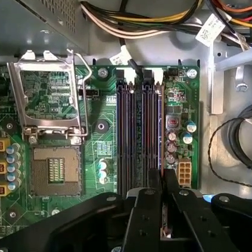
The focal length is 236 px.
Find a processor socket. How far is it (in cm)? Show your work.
Pixel: (56, 172)
Endpoints: (31, 171), (79, 171)
Span in the image = 79 - 31 = 48 px
Actual span ≈ 4.0 cm
Depth = focal length * actual span / span in the image = 236 * 4.0 / 48 = 19.7 cm
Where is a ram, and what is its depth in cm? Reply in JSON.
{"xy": [160, 133], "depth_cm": 18.5}
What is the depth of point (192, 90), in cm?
19.2
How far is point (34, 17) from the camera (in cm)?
9.8
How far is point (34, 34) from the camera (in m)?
0.127
